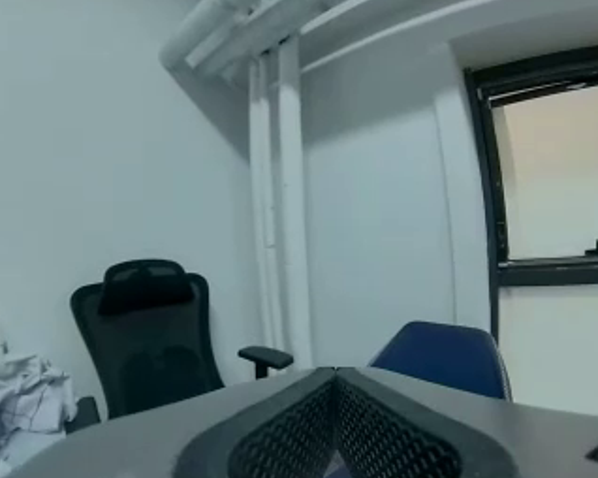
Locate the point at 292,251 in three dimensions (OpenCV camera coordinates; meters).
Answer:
(-0.025, 0.046, 1.062)

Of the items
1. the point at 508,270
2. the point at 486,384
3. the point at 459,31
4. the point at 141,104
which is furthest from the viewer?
the point at 141,104

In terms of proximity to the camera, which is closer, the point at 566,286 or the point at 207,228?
the point at 566,286

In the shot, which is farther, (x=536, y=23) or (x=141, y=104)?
(x=141, y=104)

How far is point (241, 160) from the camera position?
1465 mm

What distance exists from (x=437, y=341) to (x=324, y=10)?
1.180 metres

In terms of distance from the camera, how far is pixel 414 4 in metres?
0.860

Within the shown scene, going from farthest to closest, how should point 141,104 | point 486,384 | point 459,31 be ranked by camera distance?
point 141,104, point 459,31, point 486,384

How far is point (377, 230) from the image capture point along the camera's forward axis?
1.058 m

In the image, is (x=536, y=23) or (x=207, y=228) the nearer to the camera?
(x=536, y=23)

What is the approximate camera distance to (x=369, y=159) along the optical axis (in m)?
1.061

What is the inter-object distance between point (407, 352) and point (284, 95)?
3.382 ft

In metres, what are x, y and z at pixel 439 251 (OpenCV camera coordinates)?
(0.482, 0.044, 0.904)

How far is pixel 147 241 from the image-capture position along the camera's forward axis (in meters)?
1.089

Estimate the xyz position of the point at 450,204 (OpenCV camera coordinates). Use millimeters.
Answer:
(501, -115, 856)

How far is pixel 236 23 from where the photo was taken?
1.029 meters

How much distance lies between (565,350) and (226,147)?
181.3 centimetres

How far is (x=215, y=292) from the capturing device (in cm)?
131.5

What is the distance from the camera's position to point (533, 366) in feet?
2.999

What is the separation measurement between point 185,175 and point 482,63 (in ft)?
4.513

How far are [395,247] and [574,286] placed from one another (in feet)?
2.471

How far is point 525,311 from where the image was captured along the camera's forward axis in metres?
0.940

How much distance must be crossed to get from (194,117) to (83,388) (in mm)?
1228
